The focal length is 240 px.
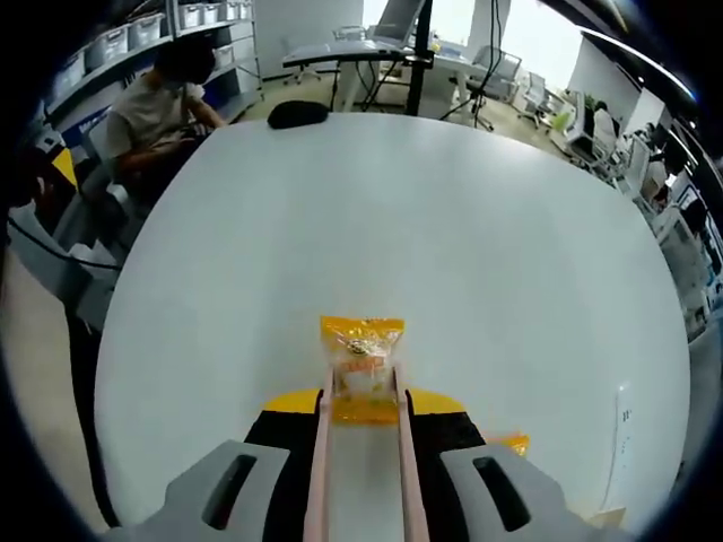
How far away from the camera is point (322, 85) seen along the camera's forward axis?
8.175 feet

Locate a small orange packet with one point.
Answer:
(510, 443)

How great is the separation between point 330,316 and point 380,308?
3.6 centimetres

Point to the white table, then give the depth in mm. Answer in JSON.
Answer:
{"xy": [452, 225], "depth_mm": 212}

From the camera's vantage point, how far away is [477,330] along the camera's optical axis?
163mm

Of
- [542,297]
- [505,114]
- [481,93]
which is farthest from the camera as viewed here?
[505,114]

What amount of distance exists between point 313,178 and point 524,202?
0.257 meters

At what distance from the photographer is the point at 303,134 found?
28.9 centimetres

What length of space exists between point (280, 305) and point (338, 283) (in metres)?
0.046

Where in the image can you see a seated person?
(157, 112)

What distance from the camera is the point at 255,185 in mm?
231

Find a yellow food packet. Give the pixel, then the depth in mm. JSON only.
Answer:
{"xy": [362, 359], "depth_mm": 129}

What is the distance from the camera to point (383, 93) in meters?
2.280

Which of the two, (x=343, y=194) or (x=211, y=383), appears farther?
(x=343, y=194)

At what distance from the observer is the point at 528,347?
0.511 feet

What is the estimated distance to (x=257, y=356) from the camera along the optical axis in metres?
0.147

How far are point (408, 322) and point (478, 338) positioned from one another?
0.056 m

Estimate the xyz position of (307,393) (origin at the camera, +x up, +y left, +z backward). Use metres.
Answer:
(-0.050, 0.025, -0.094)

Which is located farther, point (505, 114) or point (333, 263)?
point (505, 114)

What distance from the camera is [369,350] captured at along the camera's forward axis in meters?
0.134

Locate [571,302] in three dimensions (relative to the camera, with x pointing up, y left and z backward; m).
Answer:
(-0.024, -0.210, -0.177)
